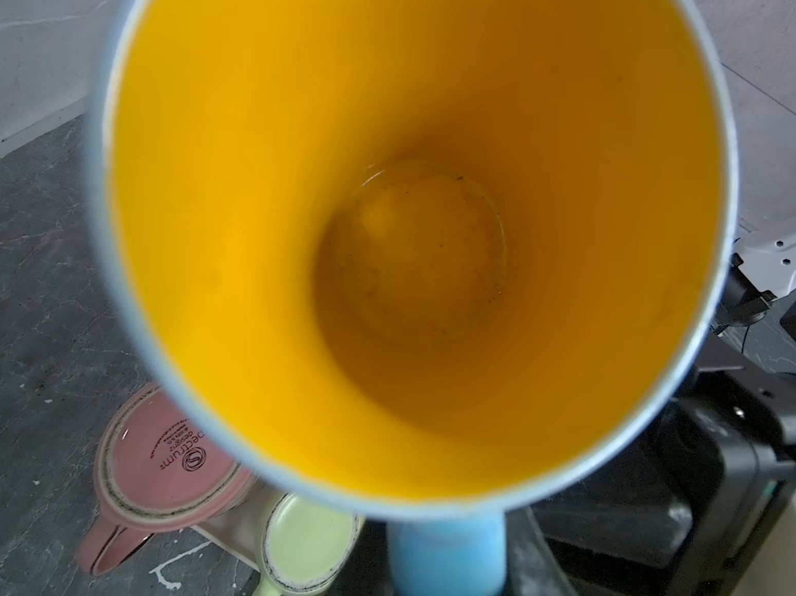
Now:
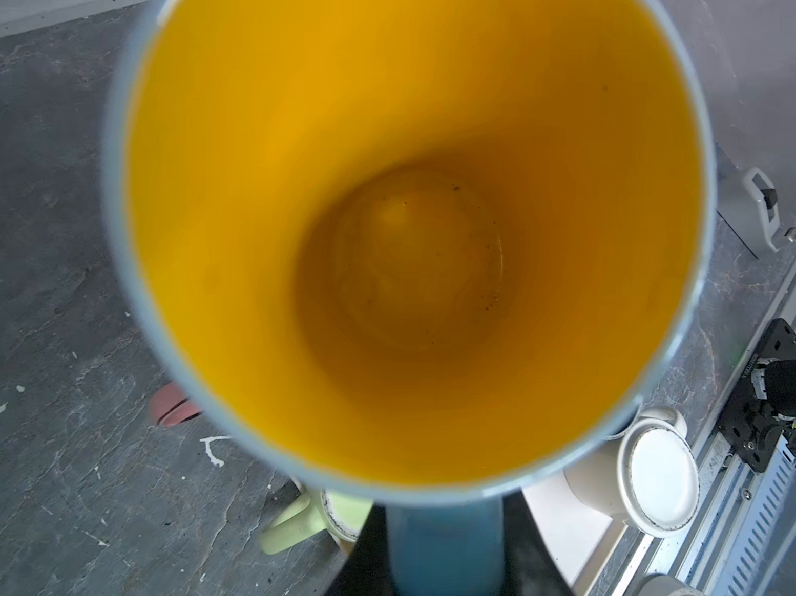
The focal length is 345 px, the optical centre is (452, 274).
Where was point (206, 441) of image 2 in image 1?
[157, 571]
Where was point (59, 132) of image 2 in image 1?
out of view
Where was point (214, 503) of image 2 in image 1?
out of view
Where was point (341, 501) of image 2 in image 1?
[286, 562]
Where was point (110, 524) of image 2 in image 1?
out of view
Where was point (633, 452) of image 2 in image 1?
hidden
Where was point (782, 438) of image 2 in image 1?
hidden
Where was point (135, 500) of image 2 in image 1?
out of view
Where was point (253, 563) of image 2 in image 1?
out of view
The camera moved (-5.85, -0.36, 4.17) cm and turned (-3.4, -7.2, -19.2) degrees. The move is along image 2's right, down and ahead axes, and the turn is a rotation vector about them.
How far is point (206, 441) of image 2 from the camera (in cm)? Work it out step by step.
Match in image 1: (157, 571)
Lens distortion: small, but non-square pixels can throw off triangulation
Estimated depth ≈ 26.6 cm
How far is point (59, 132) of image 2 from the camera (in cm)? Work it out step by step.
Match in image 1: out of view, so can't triangulate
Estimated depth ≈ 29.2 cm
